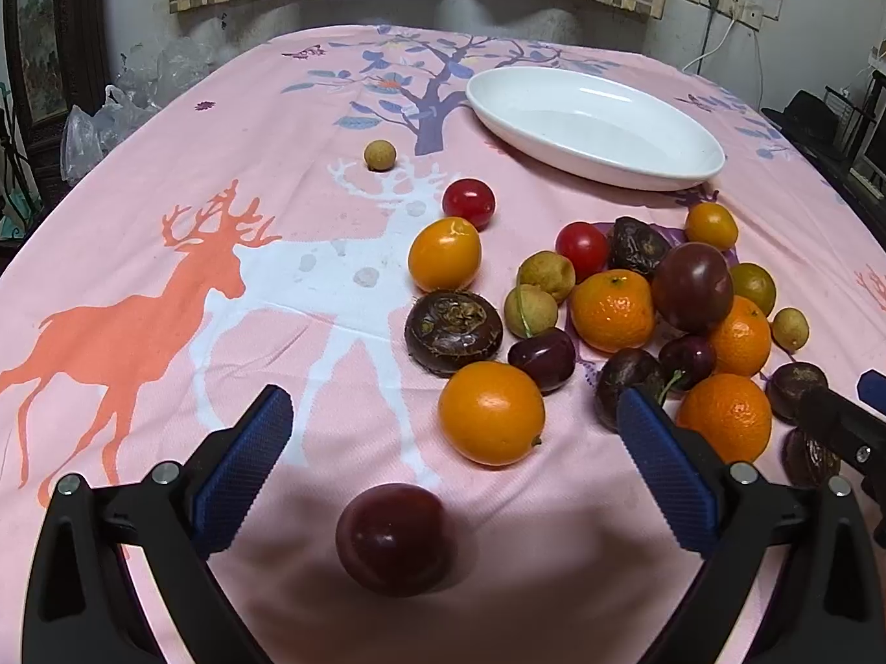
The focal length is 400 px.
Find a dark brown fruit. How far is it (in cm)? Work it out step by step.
Location: (454, 330)
Opposite edges: (407, 347), (495, 310)
Apparent size = sqrt((495 - 407)^2 + (347 - 310)^2) = 95 px
True size: about 4.1 cm
Distance = focal length * true size / apparent size = 400 * 4.1 / 95 = 17.3 cm
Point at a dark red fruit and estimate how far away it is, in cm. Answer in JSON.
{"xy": [396, 547], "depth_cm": 9.2}
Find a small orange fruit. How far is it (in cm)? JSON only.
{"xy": [612, 306], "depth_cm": 16.7}
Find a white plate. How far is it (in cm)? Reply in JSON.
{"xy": [605, 131], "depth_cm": 36.5}
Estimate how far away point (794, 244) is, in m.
0.26
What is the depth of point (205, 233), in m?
0.22
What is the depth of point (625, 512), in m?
0.12
